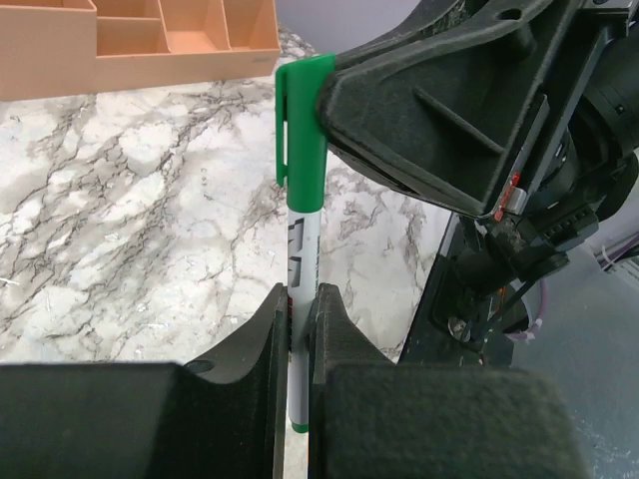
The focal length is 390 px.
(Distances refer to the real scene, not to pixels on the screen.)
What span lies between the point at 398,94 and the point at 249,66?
462 mm

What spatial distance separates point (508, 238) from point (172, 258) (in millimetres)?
326

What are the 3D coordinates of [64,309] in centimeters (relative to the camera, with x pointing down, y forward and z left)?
(4.7, 27.9, 18.6)

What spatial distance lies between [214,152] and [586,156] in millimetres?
342

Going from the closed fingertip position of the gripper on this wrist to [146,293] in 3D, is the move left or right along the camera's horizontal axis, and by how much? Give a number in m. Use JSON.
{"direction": "left", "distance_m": 0.134}

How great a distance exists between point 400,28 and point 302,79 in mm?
62

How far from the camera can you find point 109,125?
384 mm

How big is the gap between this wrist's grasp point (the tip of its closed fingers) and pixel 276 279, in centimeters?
22.7

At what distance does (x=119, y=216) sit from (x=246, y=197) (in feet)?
0.407

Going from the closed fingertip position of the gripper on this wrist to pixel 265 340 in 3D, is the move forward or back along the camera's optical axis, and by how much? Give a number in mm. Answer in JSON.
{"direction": "back", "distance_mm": 59}

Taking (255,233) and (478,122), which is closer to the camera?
(478,122)

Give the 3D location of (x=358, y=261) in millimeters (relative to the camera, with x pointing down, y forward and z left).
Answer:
(19, 434, -39)

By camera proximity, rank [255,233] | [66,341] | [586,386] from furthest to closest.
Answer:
[586,386] > [255,233] > [66,341]

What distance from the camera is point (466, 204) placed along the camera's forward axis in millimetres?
138

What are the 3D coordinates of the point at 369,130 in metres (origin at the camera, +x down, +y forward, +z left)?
(-0.031, 0.106, -0.013)

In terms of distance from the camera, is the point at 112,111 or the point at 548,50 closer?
the point at 548,50

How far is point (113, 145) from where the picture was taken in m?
0.374

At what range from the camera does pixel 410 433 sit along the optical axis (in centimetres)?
3.1

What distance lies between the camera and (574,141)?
227 millimetres

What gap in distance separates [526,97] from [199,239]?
0.293m

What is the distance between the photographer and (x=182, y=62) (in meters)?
0.438

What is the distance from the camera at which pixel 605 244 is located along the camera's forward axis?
680 millimetres

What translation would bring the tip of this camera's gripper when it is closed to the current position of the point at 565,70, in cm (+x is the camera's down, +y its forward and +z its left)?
(-8.6, 0.1, -10.1)

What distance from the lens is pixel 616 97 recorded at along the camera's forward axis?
19.2 centimetres

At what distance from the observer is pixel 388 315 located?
41.1 centimetres

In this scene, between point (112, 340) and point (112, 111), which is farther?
point (112, 111)

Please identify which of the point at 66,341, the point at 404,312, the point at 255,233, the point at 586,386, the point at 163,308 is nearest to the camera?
the point at 66,341
